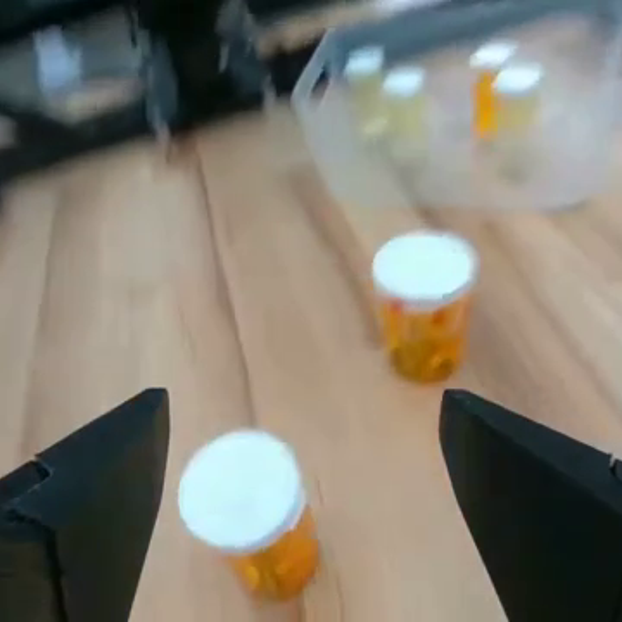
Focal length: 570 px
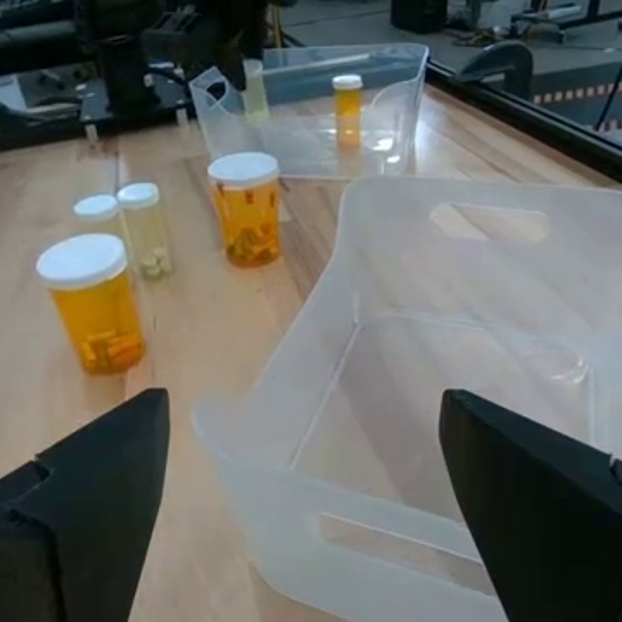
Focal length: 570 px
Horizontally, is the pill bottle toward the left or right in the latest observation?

Left

